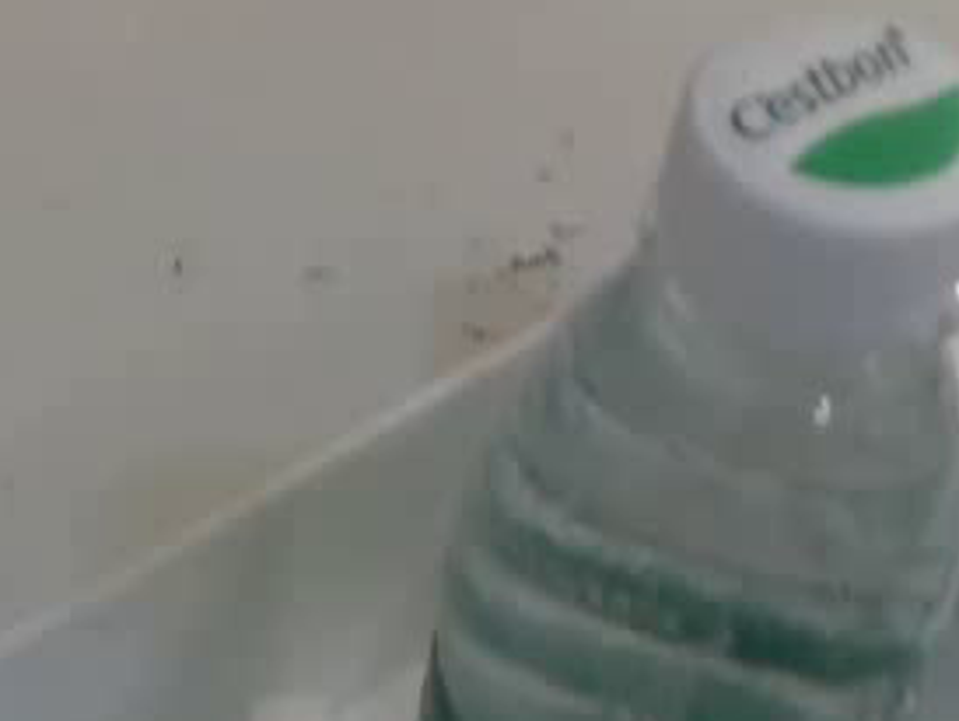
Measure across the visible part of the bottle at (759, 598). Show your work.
Real size ≈ 5.5 cm
Edge pixels: (470, 496), (922, 656)
Size in pixels = √((922 - 470)² + (656 - 496)²) = 479 px
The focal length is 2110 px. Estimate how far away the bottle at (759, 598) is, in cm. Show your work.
Distance from the camera = focal length · real size / size in pixels = 2110 · 5.5 / 479 = 24.2 cm
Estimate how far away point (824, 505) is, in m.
0.228
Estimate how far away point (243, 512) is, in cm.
31.1
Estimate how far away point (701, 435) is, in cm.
22.7
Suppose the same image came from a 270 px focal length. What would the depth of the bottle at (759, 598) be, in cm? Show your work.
Distance from the camera = focal length · real size / size in pixels = 270 · 5.5 / 479 = 3.1 cm
